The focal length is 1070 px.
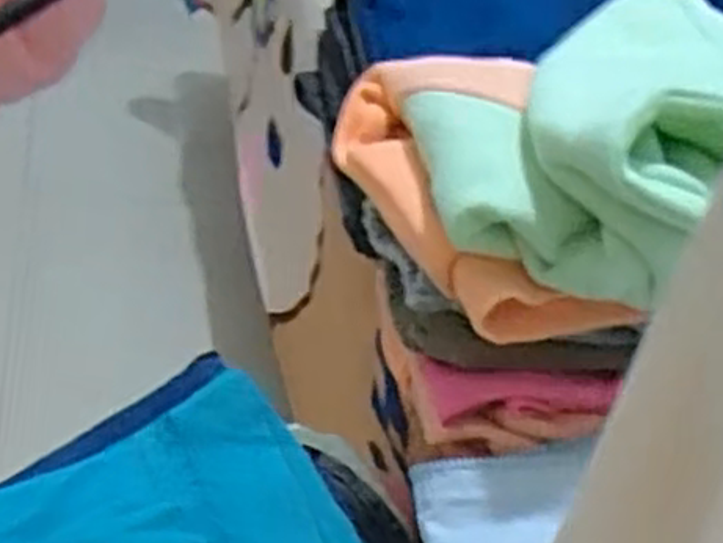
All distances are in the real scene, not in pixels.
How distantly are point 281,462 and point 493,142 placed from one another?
0.189m

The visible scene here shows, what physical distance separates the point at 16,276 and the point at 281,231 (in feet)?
1.418

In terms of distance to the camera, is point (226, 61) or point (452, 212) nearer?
point (452, 212)

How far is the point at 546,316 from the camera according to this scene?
499 mm

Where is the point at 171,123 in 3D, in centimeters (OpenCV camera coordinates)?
(-31.9, -24.5, 181.7)

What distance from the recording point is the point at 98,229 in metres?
1.534

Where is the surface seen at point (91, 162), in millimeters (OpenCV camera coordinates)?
(-394, -157, 1568)

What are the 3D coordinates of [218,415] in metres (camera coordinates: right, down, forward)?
(-0.074, 0.074, 0.549)

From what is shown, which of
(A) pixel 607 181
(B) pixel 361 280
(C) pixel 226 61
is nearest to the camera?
(A) pixel 607 181

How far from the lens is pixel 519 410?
54.0cm

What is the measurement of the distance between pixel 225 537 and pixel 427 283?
0.529ft

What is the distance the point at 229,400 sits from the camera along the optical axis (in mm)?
551

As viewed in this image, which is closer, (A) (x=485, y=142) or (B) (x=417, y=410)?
(A) (x=485, y=142)

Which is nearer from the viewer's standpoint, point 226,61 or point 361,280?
point 361,280

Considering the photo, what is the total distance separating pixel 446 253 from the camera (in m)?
0.503

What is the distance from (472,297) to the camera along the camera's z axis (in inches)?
19.39

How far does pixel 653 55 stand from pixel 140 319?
1056mm

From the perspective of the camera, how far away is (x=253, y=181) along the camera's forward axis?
4.270ft

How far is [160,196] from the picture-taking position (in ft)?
5.205

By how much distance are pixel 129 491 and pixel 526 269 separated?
0.225m

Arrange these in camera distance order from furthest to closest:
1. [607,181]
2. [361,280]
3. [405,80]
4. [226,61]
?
[226,61], [361,280], [405,80], [607,181]

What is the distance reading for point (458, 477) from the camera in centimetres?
51.0

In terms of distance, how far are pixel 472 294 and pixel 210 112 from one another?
4.400 feet
